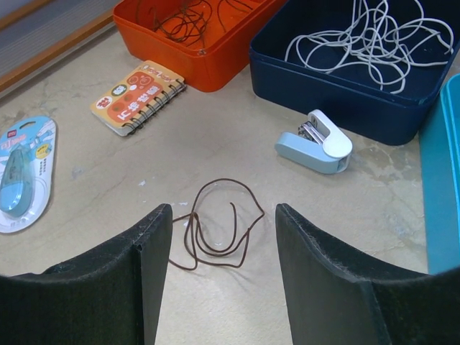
Determine if the orange tray seen at (208, 60) is positioned left of the end effector. Answer in JSON.
=> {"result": true}
Is the stapler seen at (318, 149) left or right of the gripper, and by how much (cm)? Answer in JSON. Count right as positive.
=> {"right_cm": 8.6}
Tell the distance of the fingers tips to the small notebook seen at (143, 93). Use cm. Answer in JSON.
=> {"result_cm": 28.4}
if the hand moves 5.8 centimetres straight ahead, does it still fall short of the stapler seen at (318, 149)
Answer in JSON.
=> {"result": true}
How much does the wrist need to advance for the fingertips to be even with the orange tray seen at (208, 60) (cm)? Answer in JSON.
=> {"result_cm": 23.6}
